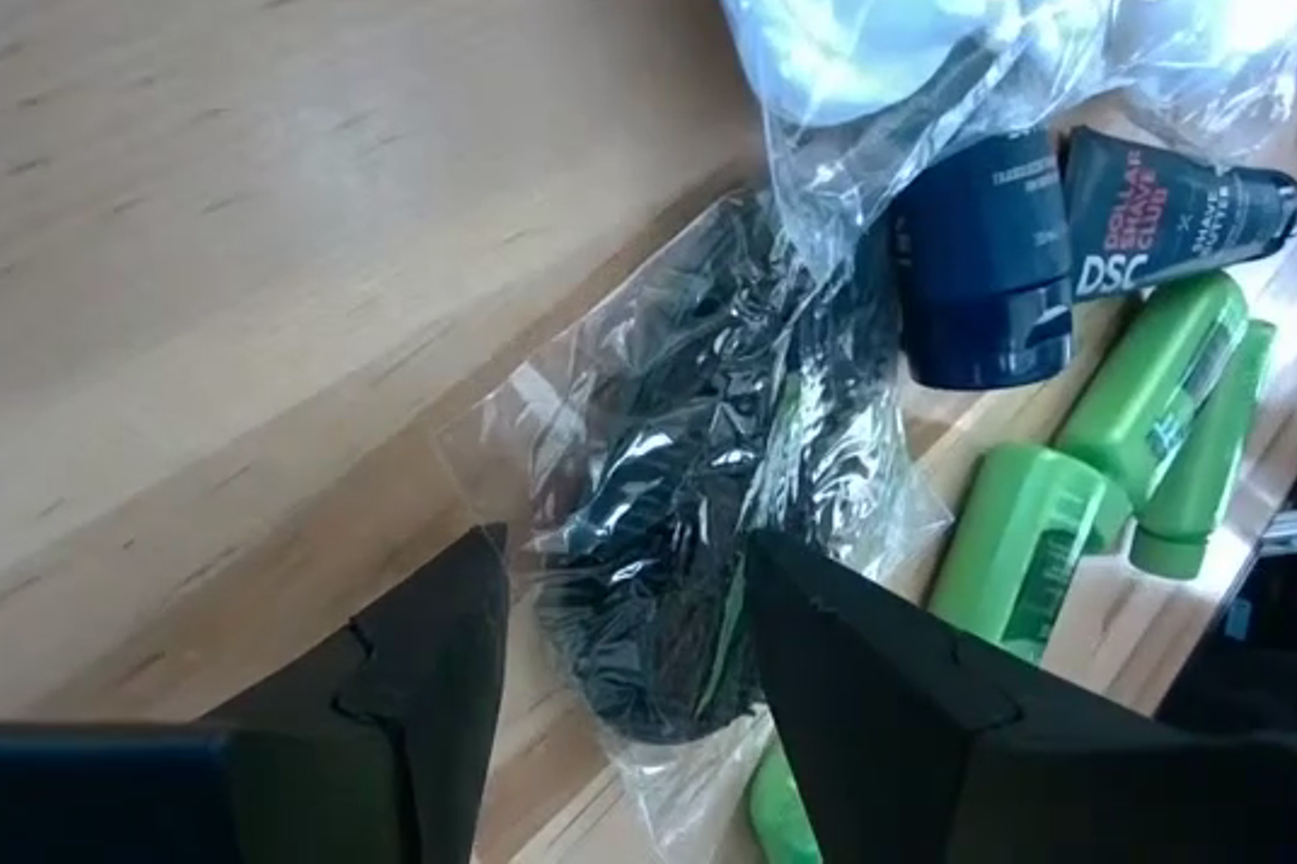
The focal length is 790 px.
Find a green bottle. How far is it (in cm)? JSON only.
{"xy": [1186, 509], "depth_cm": 27.9}
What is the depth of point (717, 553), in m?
0.122
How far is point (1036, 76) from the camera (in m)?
0.120
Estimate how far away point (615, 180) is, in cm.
10.6
